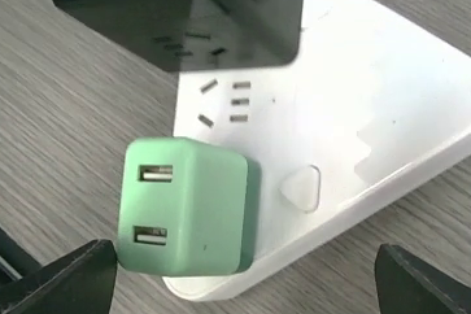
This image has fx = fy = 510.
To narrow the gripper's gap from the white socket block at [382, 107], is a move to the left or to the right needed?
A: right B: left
A: right
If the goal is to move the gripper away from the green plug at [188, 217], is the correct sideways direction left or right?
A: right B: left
A: right
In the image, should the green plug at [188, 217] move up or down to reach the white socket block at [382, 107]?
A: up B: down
A: up
